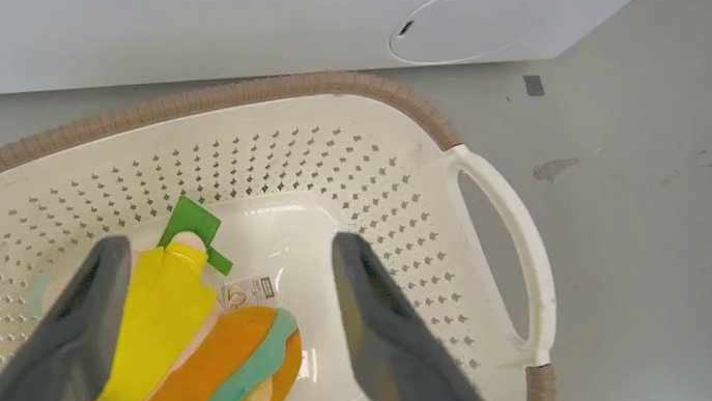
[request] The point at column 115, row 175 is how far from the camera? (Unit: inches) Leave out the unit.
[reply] 11.8
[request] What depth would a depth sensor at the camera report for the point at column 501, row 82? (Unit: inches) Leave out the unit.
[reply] 20.6
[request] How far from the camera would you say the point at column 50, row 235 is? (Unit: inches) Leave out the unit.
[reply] 12.5
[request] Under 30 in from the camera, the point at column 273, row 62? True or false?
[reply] True.
